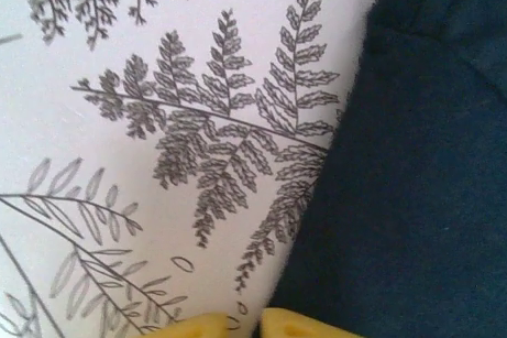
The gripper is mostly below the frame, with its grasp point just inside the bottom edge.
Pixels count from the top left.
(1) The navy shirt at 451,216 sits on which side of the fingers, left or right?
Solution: right
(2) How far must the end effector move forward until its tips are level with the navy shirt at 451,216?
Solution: 13 mm
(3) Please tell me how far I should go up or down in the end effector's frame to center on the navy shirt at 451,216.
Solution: 21 mm up
